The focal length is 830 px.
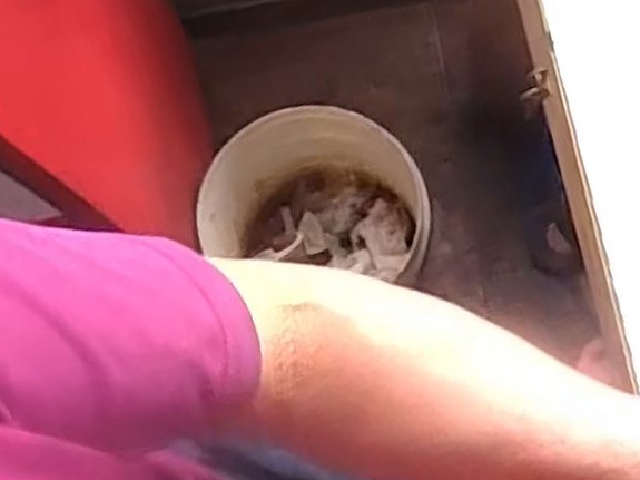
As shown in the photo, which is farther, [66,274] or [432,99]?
[432,99]

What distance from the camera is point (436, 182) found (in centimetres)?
123.6

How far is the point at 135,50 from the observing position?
45.71 inches

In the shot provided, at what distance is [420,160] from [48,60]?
0.53m

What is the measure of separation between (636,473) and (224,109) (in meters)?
1.08

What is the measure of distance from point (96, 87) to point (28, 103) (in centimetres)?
19.1

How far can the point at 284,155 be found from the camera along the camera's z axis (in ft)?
3.58

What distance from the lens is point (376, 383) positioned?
0.34 metres

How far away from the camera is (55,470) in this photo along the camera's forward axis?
258 millimetres

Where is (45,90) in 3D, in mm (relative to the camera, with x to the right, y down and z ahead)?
(-275, -147, 926)

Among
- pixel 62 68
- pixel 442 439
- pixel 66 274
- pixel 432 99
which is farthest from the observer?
pixel 432 99

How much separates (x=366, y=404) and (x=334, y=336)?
32 mm

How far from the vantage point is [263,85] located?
129.6 cm

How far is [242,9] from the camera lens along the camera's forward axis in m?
1.29

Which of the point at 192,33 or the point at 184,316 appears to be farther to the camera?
the point at 192,33

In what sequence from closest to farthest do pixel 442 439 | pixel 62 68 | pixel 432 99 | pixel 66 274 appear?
pixel 66 274
pixel 442 439
pixel 62 68
pixel 432 99

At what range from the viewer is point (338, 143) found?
107.5cm

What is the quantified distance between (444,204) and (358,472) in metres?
0.90

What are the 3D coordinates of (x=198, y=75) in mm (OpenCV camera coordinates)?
(-173, -239, 1315)

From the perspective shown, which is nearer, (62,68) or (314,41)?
(62,68)

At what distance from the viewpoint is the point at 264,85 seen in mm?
1296

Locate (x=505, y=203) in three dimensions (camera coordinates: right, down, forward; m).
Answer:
(0.271, -0.054, 1.202)

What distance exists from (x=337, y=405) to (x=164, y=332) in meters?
0.08
